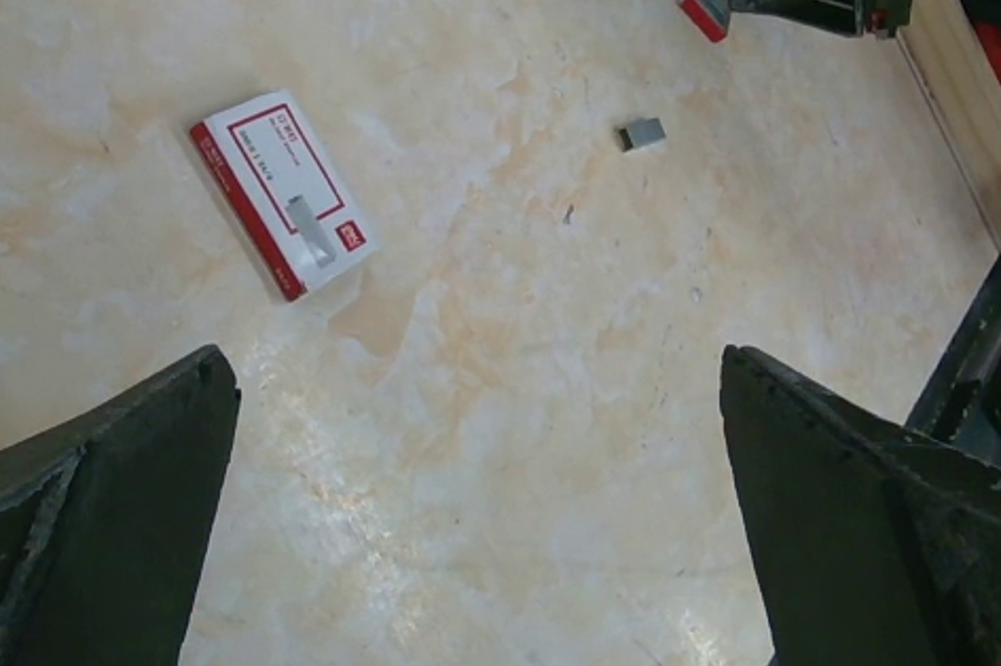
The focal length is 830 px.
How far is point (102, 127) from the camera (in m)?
0.266
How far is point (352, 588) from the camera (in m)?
0.277
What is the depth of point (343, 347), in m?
0.300
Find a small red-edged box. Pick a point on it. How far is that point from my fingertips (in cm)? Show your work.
Where the fingertips would meet: pixel (479, 370), depth: about 14.9 cm
Small red-edged box: pixel (267, 161), depth: about 28.6 cm
Forward = object depth - fingertip depth = 28.6 - 14.9 = 13.7 cm
Right of the fingertips: about -7.2 cm
Down from the fingertips: about -5.4 cm
Straight-line distance = sqrt(forward^2 + right^2 + down^2) = sqrt(13.7^2 + (-7.2)^2 + (-5.4)^2) = 16.4 cm
